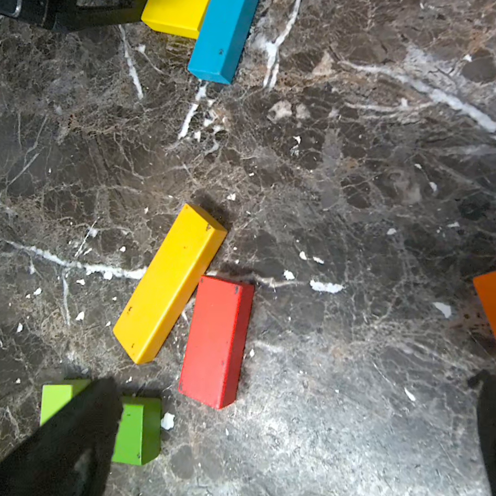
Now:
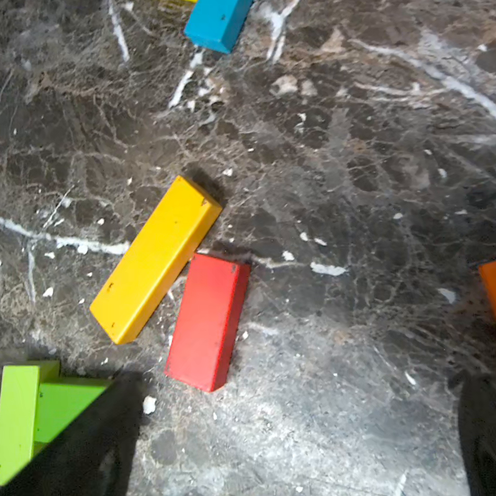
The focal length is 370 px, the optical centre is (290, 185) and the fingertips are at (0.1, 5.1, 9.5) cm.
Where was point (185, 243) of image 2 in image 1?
[194, 267]
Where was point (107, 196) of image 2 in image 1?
[127, 225]
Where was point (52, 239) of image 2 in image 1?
[83, 267]
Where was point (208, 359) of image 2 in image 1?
[216, 377]
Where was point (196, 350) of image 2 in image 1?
[206, 368]
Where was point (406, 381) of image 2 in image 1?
[406, 397]
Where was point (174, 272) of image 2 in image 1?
[186, 294]
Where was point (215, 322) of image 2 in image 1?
[221, 341]
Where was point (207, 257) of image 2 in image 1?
[213, 279]
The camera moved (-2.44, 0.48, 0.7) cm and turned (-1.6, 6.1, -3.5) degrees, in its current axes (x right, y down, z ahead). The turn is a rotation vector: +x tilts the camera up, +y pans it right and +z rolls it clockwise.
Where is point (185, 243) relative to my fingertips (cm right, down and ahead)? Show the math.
Match in image 1: (194, 267)
Lens distortion: small
Corrected for the turn = (194, 267) rotated by (1.6, -6.1, 3.5) degrees = (147, 251)
Shift in x = 147 − 185 = -38 px
Pixels from centre = 147 − 290 = -143 px
Depth = (focal length × move right − pixels from centre × move ahead) ÷ shift = (370 × (-2.44) − (-143) × 0.7) ÷ (-38) = (-902.8 − (-100.1)) ÷ (-38) = -802.7 ÷ (-38) = 21.1 cm
Right of the camera ≈ -6.0 cm
Down from the camera ≈ 3.1 cm
Offset = (right, down, depth) − fingertips = (-6.0, 3.1, 21.1) − (0.1, 5.1, 9.5) = (-6.1, -2.0, 11.6) cm
Between the fingers? no
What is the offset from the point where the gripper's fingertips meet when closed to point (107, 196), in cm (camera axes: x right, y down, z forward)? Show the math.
Match in image 1: (127, 225)
Lens distortion: small
Corrected for the turn = (127, 225) rotated by (1.6, -6.1, 3.5) degrees = (76, 205)
Shift in x = 76 − 107 = -31 px
Pixels from centre = 76 − 290 = -214 px
Depth = (focal length × move right − pixels from centre × move ahead) ÷ shift = (370 × (-2.44) − (-214) × 0.7) ÷ (-31) = (-902.8 − (-149.8)) ÷ (-31) = -753 ÷ (-31) = 24.3 cm
Right of the camera = (x − centre x) × depth ÷ focal length = (107 − 290) × 24.3 ÷ 370 = -12.0 cm
Down from the camera = (y − centre y) × depth ÷ focal length = (196 − 185) × 24.3 ÷ 370 = 0.7 cm
Offset = (right, down, depth) − fingertips = (-12.0, 0.7, 24.3) − (0.1, 5.1, 9.5) = (-12.1, -4.4, 14.8) cm
Between the fingers? no
